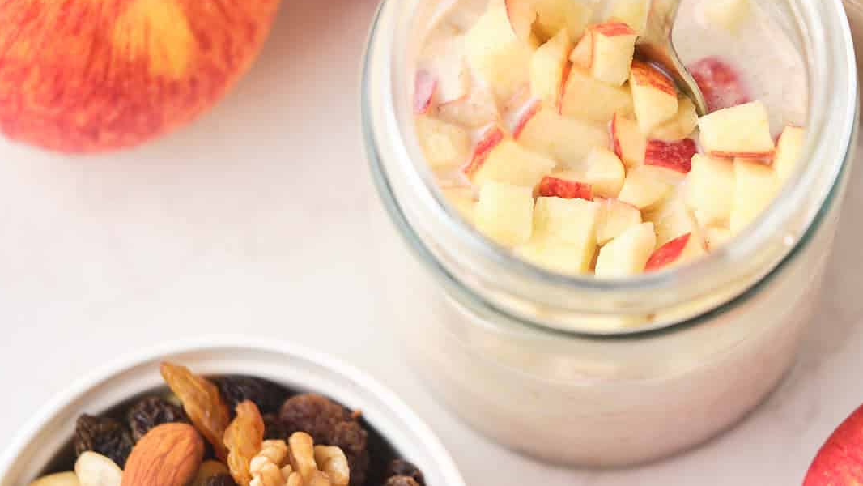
camera range to the apple oatmeal in jar located at (607,164) ... 43.3 cm.
distance from the apple oatmeal in jar located at (607,164) to the diced apple piece located at (497,52) ... 2.9 cm.
estimated 3D distance, the glass jar located at (591,324) to the jar rim located at (654,283) ... 1.6 cm.
the golden raisin located at (199,403) distance from the spot at (252,207) ... 6.4 cm.
measured distance the spot at (571,6) to the spot at (670,99) ... 2.9 cm.
the jar rim located at (654,283) range from camera ... 39.6 cm.
